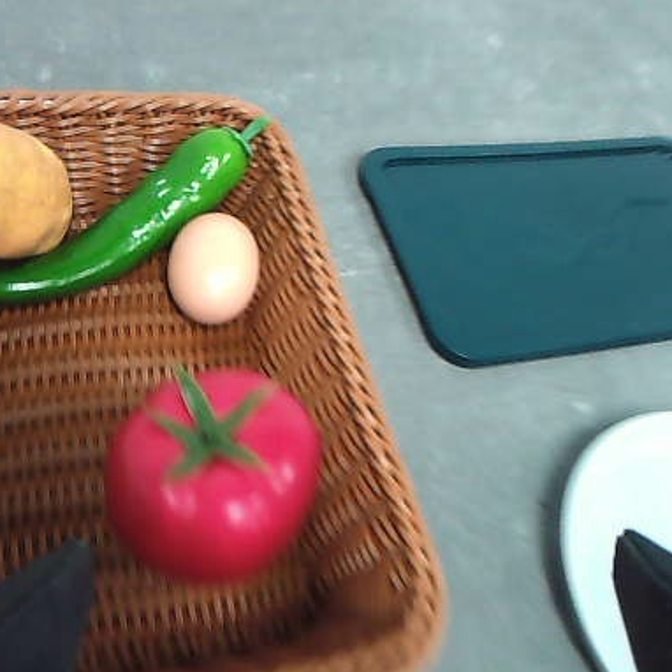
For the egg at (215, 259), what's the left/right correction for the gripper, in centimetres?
left by 6.7 centimetres
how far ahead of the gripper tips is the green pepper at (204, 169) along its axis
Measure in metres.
0.291 metres
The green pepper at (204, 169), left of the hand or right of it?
left
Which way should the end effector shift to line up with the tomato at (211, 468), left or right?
left
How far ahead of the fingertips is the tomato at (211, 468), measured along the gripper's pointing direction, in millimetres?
149 millimetres
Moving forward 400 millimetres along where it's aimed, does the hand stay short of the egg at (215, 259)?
no
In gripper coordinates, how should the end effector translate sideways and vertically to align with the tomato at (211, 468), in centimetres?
left by 5.3 centimetres; down by 6.3 centimetres
